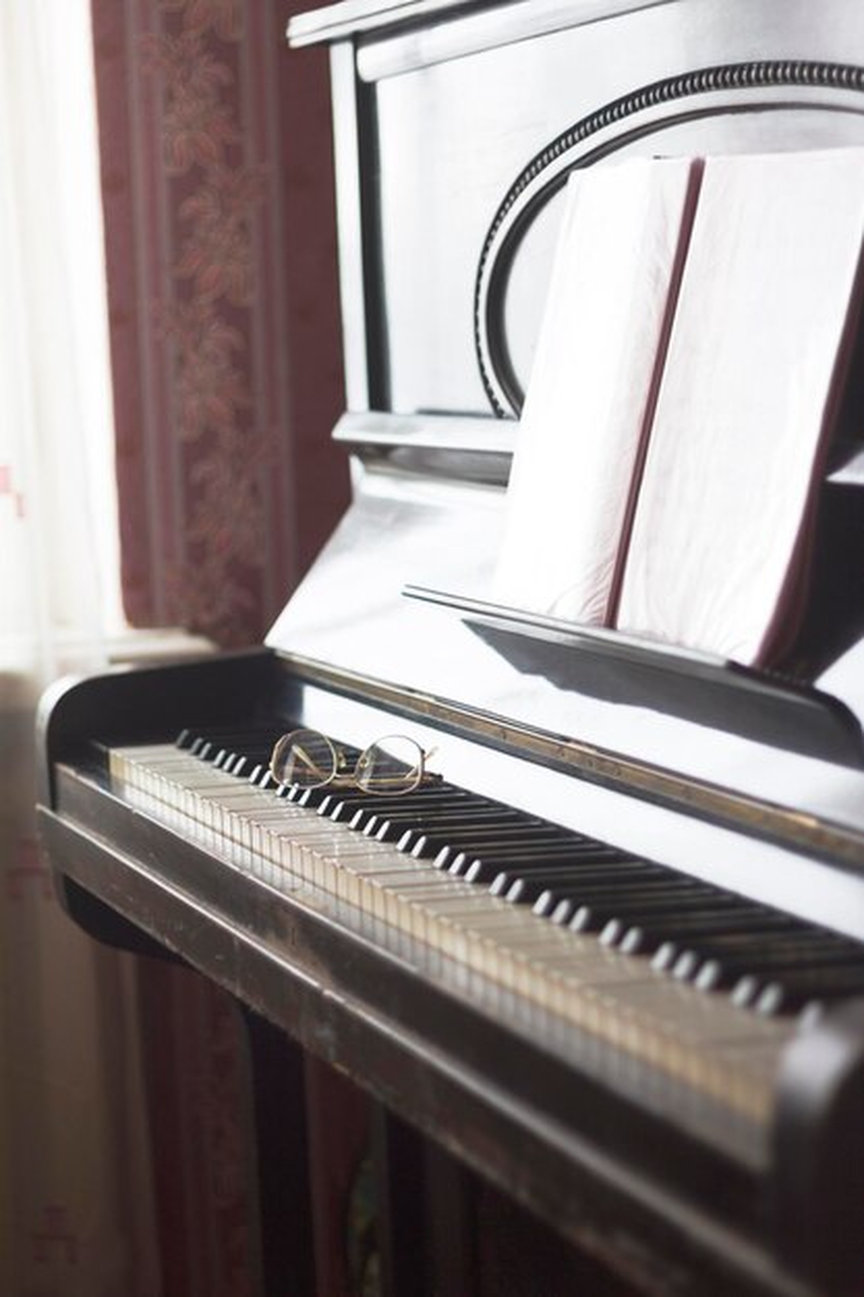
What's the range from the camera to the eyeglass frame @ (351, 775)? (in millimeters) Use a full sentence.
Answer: From the lens, the eyeglass frame @ (351, 775) is about 1853 millimeters away.
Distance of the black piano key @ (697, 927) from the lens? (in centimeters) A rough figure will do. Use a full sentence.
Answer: From the viewpoint of this photo, the black piano key @ (697, 927) is 150 centimeters away.
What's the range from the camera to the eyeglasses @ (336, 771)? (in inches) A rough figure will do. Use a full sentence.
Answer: The camera sees the eyeglasses @ (336, 771) at a depth of 73 inches.
